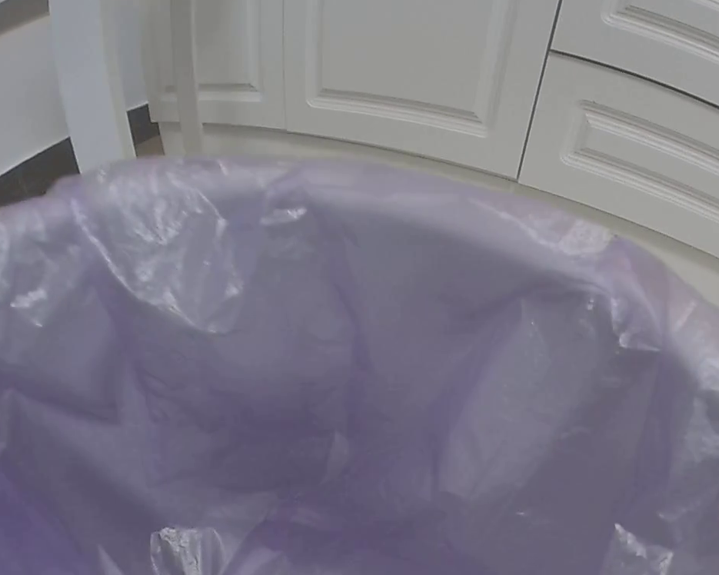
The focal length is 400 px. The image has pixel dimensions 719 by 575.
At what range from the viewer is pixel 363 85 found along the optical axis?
0.603 m

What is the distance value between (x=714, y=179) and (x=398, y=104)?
0.440 m

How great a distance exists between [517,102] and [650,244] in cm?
26.6

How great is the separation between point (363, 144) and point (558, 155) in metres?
0.305

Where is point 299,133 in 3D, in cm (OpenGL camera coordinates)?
(-10.9, 26.3, -71.2)

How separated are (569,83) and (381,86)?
26.3 centimetres

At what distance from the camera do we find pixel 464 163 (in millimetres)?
578

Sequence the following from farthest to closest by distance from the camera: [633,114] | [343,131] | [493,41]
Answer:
[343,131] > [493,41] > [633,114]

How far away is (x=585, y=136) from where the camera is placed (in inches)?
18.13

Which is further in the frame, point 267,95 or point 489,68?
point 267,95

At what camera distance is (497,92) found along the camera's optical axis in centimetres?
50.1

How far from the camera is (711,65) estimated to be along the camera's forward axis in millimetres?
325

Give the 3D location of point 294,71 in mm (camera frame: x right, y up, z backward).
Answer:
(-118, 346, -651)

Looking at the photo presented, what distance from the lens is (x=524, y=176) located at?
0.534 meters

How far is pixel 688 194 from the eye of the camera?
1.333 ft

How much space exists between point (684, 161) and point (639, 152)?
0.188ft

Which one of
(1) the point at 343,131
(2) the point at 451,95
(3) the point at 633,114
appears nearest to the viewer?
(3) the point at 633,114

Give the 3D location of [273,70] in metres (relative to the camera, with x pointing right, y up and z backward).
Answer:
(-0.155, 0.357, -0.669)

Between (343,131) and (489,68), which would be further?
(343,131)

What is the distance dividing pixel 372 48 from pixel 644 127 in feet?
1.246

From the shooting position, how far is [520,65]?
467 millimetres

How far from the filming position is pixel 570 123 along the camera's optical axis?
46.4 cm

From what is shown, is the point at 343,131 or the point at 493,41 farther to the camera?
the point at 343,131
